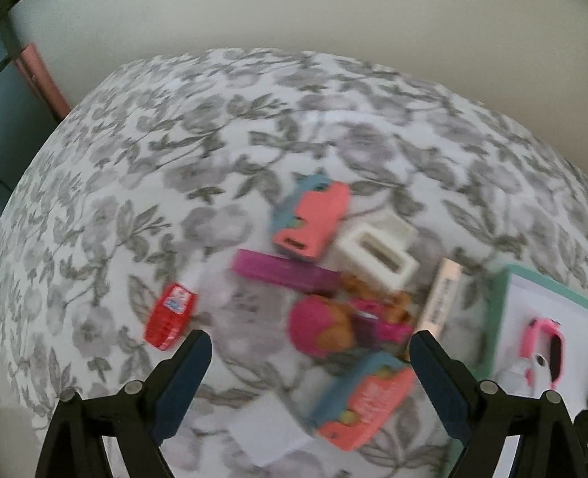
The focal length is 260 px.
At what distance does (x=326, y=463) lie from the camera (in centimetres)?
13.3

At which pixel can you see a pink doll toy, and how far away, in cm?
[331, 324], 14.5 cm

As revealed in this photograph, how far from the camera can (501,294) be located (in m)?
0.147

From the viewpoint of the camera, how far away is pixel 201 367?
9.4 centimetres

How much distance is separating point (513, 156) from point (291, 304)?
320 millimetres

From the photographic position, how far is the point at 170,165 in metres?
0.264

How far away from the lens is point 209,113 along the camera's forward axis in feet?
0.979

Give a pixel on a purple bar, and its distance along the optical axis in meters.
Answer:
(285,273), 0.189 meters

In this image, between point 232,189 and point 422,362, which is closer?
point 422,362

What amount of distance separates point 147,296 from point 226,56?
0.423 metres

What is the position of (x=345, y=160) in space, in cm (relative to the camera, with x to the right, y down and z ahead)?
(4.8, -7.4, 23.7)

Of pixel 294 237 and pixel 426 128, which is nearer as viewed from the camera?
pixel 294 237

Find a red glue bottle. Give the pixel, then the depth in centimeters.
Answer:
[169, 316], 17.3 centimeters

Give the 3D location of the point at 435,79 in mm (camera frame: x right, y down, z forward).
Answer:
(221, -265, 320)

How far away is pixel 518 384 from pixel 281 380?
7.71 inches

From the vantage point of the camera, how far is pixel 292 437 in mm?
124

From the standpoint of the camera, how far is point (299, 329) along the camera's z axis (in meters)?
0.149

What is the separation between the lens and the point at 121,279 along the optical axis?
0.210 m

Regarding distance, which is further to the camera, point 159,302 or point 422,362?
point 159,302

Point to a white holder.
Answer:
(376,252)

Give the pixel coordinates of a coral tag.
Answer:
(366,403)

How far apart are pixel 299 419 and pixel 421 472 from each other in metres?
0.110
